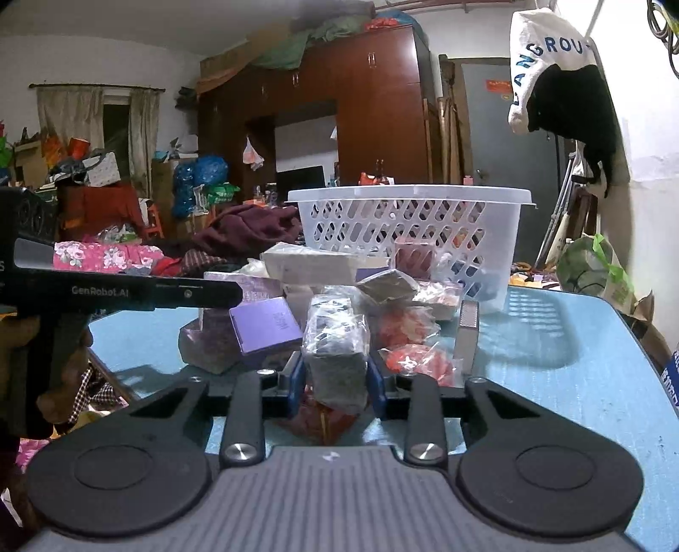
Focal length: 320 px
what is distance of pixel (150, 93) to the camera
A) 1.86 m B) 3.02 m C) 4.90 m
Answer: B
what is distance of pixel (181, 147) to the camera
A) 1.37 m B) 3.35 m C) 0.88 m D) 2.14 m
Answer: B
what is distance of pixel (118, 138) to the camera
A) 0.66 m B) 2.86 m C) 1.37 m D) 5.96 m
Answer: B
what is distance of pixel (251, 101) to the camera
A) 5.48 m B) 2.91 m
Answer: B
what is distance of pixel (158, 161) to the camera
A) 1.42 m B) 4.92 m C) 2.14 m D) 3.25 m
Answer: D
what is distance of pixel (274, 88) to the camera
A) 6.39 m B) 9.75 m C) 4.18 m D) 2.74 m
Answer: D
What distance is pixel (394, 130) from the camera at?
A) 1.63 m B) 1.13 m C) 2.34 m D) 3.36 m
Answer: C
